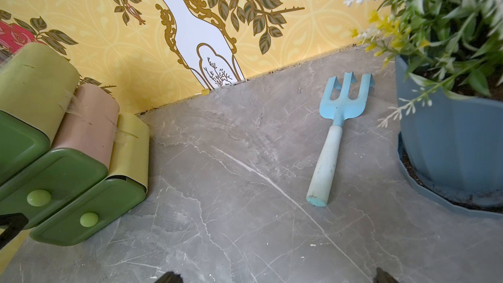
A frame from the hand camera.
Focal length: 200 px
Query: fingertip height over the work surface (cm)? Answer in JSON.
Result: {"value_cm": 13.9}
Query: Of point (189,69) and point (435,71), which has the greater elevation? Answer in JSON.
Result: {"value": "point (435,71)"}
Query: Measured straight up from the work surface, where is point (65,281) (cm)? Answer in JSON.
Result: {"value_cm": 0.0}
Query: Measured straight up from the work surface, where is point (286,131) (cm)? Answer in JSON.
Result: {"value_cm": 0.0}
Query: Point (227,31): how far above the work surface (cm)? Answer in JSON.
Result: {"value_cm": 9.1}
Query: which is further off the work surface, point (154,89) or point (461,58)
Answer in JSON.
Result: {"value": "point (461,58)"}
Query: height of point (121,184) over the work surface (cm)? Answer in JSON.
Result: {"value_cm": 5.9}
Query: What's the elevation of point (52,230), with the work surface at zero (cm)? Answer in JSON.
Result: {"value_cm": 6.7}
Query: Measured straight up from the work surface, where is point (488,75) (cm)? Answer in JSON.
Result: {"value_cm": 12.8}
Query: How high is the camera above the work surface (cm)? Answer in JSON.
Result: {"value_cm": 23.8}
